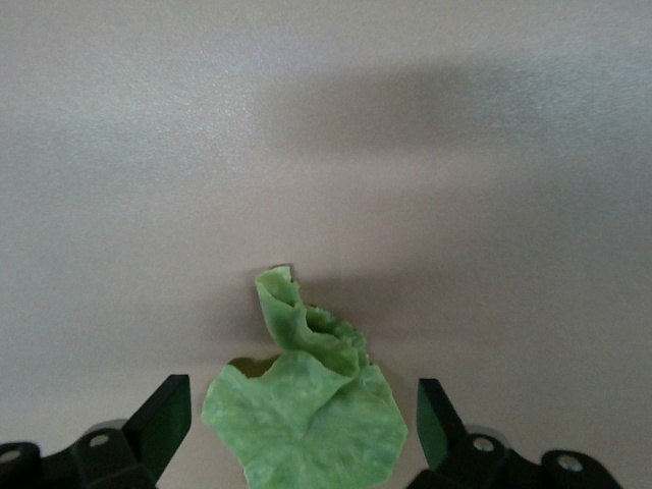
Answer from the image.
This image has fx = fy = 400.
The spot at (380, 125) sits 168 millimeters from the camera.
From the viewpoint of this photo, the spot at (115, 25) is 158 millimeters away.
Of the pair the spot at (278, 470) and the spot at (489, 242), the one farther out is the spot at (278, 470).
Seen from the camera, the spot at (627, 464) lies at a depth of 221 millimeters.
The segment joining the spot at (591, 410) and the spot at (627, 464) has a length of 45 millimeters.
